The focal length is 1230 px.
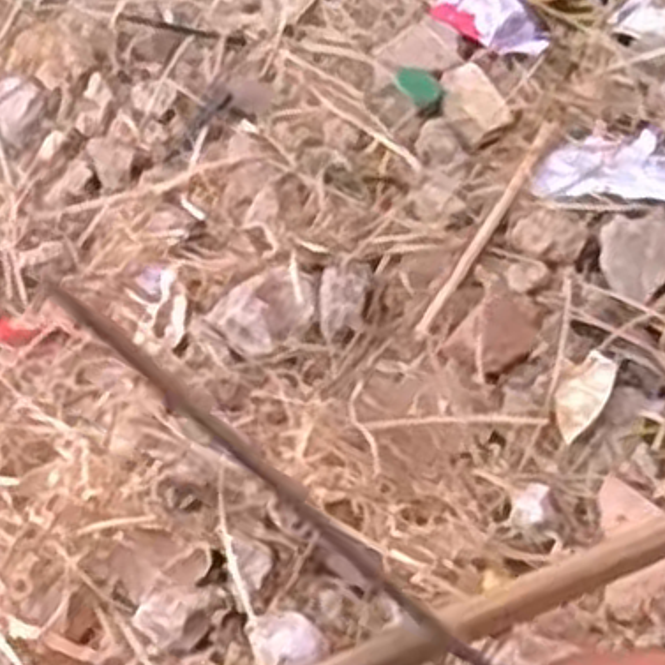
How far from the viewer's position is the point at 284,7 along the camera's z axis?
116.6cm

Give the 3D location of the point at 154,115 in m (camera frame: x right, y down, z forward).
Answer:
(-0.155, -0.188, 1.080)

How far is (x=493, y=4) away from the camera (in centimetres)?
114.4

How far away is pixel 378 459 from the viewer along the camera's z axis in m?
0.878

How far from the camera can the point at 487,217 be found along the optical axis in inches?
40.34

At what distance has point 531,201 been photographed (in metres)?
1.033

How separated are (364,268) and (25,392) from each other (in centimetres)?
28.2

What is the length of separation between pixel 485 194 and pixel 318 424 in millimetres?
288

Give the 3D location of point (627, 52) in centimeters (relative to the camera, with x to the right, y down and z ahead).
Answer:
(27.7, -26.2, 116.5)

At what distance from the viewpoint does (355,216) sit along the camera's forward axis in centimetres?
102.3

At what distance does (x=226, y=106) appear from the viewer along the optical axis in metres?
1.092

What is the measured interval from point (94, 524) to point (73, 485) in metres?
0.031

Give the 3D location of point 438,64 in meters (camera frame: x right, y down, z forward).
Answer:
(0.095, -0.239, 1.110)

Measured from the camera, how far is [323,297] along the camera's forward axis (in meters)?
0.970

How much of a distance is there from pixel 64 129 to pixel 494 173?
37.4 centimetres

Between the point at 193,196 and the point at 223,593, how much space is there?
0.356 m

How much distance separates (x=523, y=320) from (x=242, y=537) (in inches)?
11.66

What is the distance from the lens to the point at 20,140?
3.499ft
